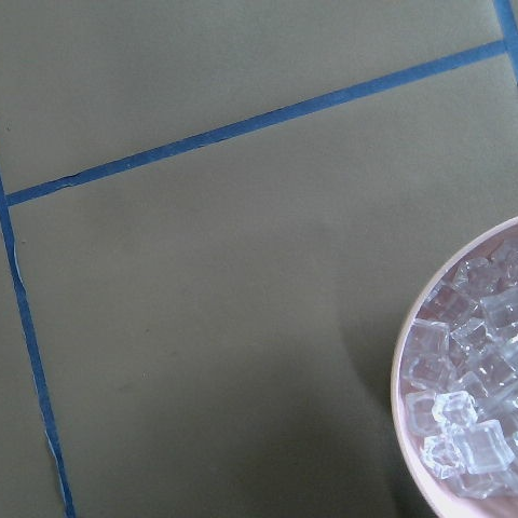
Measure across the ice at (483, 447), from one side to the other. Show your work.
Actual size ≈ 2.5 cm
Edges: (463, 457), (503, 438)
Size in the image = sqrt((503 - 463)^2 + (457 - 438)^2) = 44 px
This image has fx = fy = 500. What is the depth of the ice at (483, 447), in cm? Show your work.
Depth = focal length * actual size / size in the image = 500 * 2.5 / 44 = 28.4 cm
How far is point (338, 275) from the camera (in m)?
0.366
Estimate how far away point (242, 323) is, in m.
0.379
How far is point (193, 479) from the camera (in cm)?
38.3
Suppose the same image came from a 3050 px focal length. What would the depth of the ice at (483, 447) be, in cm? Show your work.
Depth = focal length * actual size / size in the image = 3050 * 2.5 / 44 = 173.3 cm
